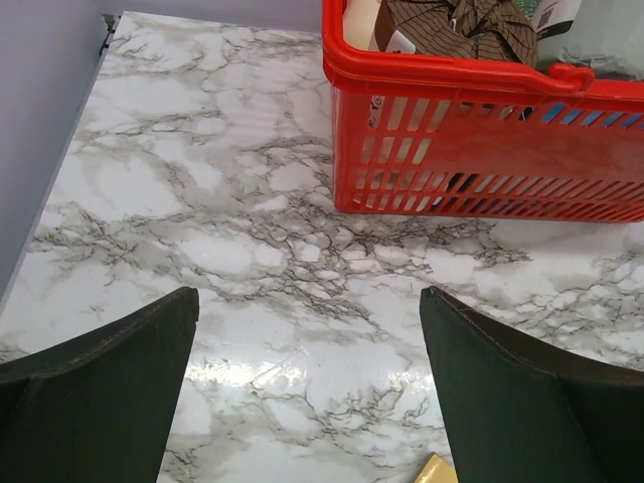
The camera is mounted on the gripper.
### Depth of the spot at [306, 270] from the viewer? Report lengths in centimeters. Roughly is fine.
42 centimeters

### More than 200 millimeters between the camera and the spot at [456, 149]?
yes

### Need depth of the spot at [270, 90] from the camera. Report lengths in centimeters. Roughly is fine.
52 centimeters

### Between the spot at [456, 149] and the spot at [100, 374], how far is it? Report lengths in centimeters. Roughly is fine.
30 centimeters

